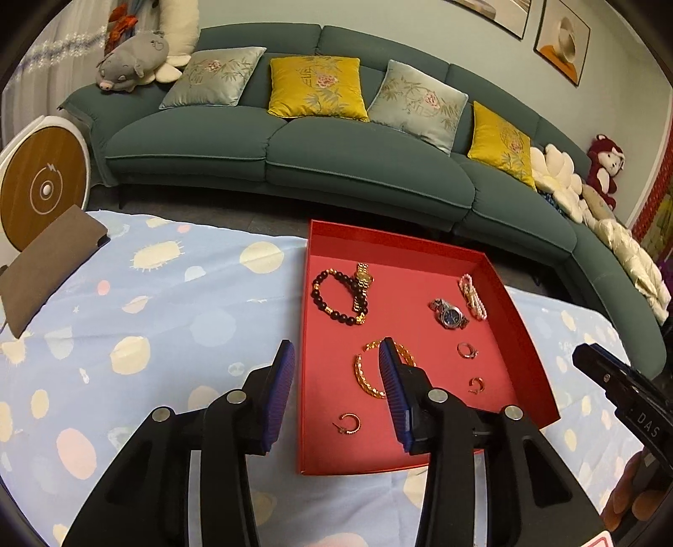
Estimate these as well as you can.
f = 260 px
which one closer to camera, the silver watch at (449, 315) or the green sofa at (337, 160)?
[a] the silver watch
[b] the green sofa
[a]

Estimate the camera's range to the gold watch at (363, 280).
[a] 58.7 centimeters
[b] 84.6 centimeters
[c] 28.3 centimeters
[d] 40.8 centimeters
[c]

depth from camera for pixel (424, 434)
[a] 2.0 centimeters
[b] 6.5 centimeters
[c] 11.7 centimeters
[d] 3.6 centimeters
[b]

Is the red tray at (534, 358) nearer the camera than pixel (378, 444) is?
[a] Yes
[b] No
[b]

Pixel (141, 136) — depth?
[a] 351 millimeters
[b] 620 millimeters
[b]

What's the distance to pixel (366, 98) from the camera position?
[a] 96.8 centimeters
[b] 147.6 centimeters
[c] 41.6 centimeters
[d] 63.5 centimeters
[a]

